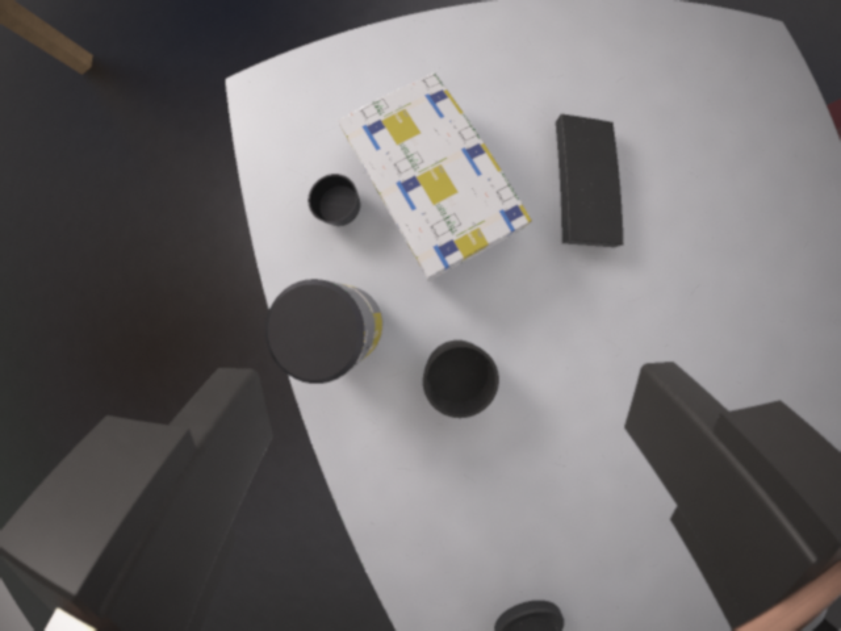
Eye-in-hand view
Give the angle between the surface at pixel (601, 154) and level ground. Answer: 0 deg
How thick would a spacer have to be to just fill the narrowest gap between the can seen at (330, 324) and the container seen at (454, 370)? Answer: 1.9 in
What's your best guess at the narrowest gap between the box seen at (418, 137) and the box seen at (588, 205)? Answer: 1.8 in
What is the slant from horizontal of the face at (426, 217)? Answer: 0 deg
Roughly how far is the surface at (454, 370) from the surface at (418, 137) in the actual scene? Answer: 8.4 in
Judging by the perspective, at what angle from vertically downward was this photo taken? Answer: 2 deg
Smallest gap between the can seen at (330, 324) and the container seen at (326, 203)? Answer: 2.2 in
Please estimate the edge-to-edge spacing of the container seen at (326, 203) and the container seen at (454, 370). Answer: 5.6 in
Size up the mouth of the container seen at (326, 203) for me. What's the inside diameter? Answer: 1.7 in
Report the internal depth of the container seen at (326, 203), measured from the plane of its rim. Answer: 1.0 in
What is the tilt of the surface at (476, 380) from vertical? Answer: 89 deg
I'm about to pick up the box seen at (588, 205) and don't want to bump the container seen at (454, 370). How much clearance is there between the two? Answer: 5.1 in
